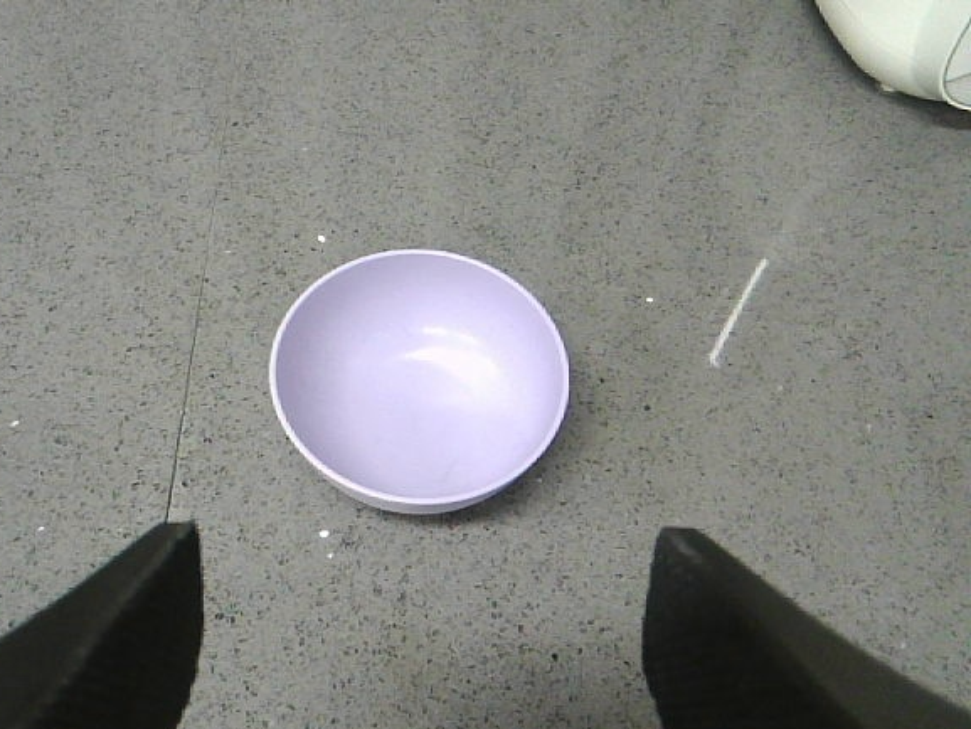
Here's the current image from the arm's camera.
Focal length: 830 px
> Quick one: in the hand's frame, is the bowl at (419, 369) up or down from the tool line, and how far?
3.0 in down
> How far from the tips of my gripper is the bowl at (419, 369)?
11.8 in
